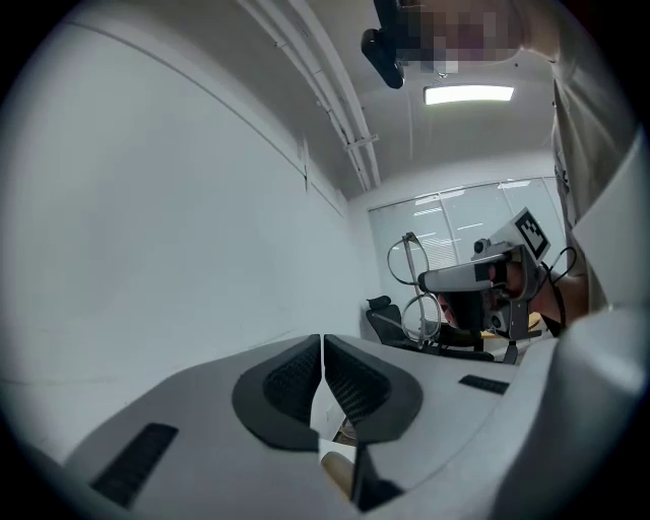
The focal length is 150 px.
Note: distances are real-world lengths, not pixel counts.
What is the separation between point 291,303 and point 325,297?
0.344 meters

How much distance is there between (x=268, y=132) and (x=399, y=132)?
2005 mm

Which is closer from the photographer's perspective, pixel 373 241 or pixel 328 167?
pixel 328 167

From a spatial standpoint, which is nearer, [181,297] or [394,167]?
[181,297]

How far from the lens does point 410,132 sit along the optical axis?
1.645 meters

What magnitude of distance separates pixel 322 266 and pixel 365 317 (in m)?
1.107

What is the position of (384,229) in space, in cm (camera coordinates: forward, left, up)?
(205.2, -86.9, 43.0)

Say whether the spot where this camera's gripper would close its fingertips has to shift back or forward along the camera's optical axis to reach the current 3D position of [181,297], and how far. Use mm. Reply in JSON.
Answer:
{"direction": "forward", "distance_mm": 189}

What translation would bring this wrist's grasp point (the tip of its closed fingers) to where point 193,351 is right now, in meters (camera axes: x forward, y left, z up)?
(0.178, 0.340, -0.185)

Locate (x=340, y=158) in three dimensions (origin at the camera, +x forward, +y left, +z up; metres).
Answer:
(2.019, -0.266, 1.487)

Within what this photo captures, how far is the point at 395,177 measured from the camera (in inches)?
79.15

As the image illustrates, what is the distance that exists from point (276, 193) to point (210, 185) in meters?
0.362

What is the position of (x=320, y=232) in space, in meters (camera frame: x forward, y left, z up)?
(1.117, 0.017, 0.202)

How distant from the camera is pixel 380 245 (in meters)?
2.050

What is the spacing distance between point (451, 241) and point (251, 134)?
229.1 centimetres

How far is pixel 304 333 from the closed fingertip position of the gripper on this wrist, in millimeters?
690

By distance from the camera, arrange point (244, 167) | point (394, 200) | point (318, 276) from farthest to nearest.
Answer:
point (394, 200), point (318, 276), point (244, 167)

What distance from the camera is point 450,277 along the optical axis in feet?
0.447

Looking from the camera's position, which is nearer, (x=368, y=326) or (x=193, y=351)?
(x=193, y=351)

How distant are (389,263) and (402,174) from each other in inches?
53.65

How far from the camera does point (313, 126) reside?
1.429 metres

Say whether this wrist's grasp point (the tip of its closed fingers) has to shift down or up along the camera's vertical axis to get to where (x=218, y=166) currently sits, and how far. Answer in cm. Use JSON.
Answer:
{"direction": "up", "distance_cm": 39.3}

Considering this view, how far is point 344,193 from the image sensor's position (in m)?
2.313

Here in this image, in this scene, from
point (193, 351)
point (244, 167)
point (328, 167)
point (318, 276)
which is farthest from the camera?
point (328, 167)

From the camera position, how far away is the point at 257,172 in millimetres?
626

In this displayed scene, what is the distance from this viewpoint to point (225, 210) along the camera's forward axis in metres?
0.461

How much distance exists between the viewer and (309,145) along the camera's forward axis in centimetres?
132.7
